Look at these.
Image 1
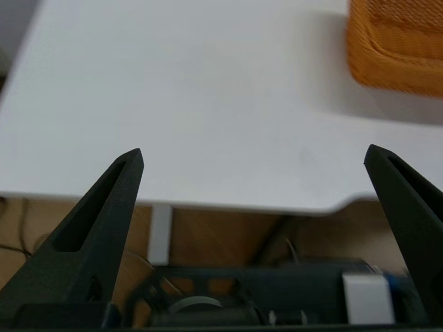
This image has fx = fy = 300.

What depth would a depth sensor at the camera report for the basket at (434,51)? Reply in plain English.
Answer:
465 mm, roughly.
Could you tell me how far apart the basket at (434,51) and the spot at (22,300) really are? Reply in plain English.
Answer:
About 599 mm, straight-line.
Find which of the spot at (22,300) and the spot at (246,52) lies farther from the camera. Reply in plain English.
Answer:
I think the spot at (246,52).
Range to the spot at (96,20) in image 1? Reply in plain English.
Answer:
Roughly 428 mm.
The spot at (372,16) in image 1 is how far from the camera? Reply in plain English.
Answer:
It's about 466 mm away.
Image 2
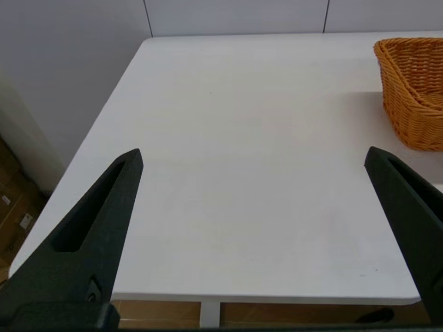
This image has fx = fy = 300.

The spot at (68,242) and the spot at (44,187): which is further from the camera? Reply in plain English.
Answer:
The spot at (44,187), it's more distant.
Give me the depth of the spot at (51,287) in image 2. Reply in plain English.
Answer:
Roughly 66 mm from the viewpoint.
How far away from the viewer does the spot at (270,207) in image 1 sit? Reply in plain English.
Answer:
343 mm.
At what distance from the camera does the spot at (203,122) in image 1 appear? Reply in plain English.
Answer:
Approximately 378 mm.
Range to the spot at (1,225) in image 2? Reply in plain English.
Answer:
It's 1049 mm away.
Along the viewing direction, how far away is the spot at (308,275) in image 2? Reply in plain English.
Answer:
About 280 mm from the camera.
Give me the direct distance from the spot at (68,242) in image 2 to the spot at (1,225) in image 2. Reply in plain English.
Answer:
About 1216 mm, straight-line.
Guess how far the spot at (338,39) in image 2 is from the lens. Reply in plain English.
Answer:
The camera is 650 mm from the spot at (338,39) in image 2.
